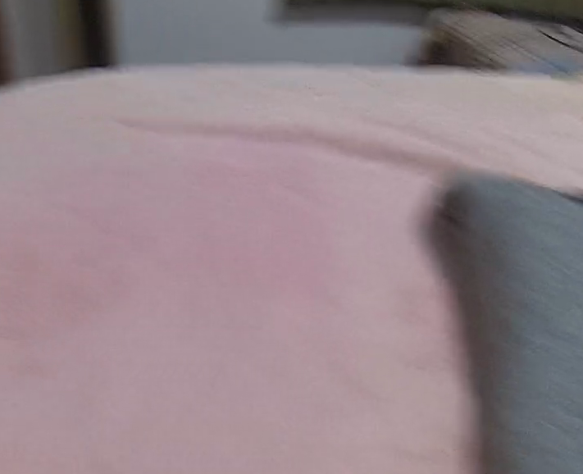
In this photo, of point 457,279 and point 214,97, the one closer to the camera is point 457,279.
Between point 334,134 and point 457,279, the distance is 9 inches.
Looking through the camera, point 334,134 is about 22 inches away.
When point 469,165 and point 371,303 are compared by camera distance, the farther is point 469,165.
